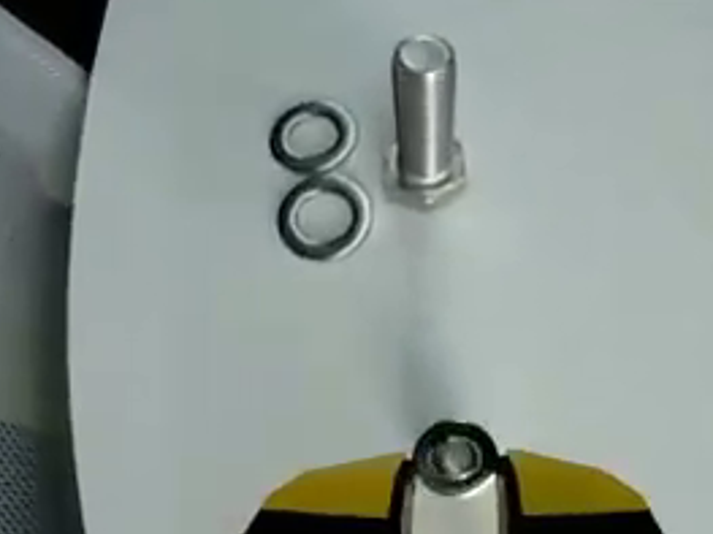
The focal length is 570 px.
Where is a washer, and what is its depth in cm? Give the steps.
Location: (315, 109)
Edges: (269, 138), (356, 138)
Size in the image = 356 − 269 = 87 px
Real size ≈ 3.7 cm
Depth = focal length × real size ÷ size in the image = 570 × 3.7 ÷ 87 = 24.2 cm
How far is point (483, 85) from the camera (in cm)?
24.8
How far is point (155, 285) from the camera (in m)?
0.199
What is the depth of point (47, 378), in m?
0.202
